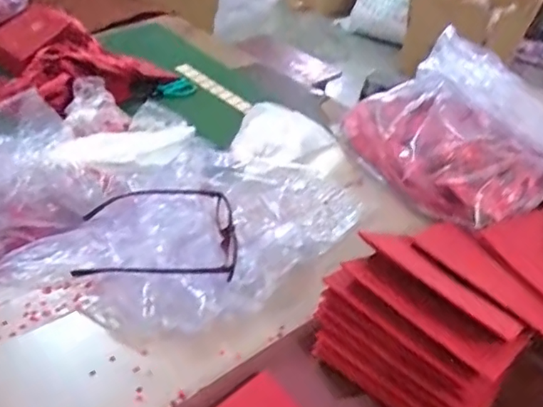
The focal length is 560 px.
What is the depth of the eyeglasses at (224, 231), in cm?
54.9
